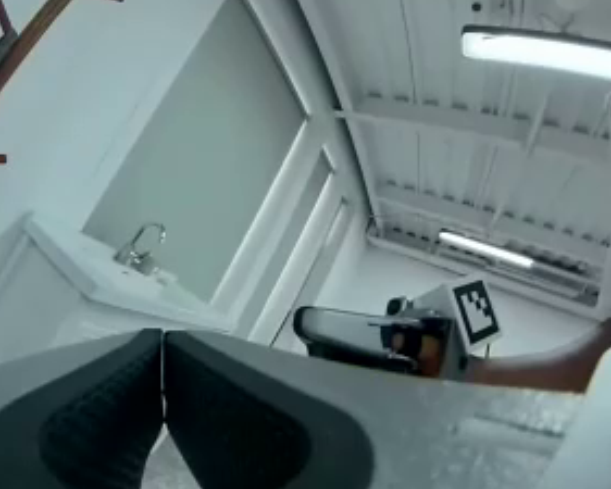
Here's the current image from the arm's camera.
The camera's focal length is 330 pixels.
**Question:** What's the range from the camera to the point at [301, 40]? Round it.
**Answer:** 2.3 m

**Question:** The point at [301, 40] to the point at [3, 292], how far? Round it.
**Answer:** 2.5 m

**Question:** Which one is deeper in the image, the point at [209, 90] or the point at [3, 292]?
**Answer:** The point at [209, 90]

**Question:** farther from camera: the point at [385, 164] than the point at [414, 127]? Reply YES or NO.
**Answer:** YES

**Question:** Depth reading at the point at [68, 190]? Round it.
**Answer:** 1.0 m

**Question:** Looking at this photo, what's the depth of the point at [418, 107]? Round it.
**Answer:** 2.8 m

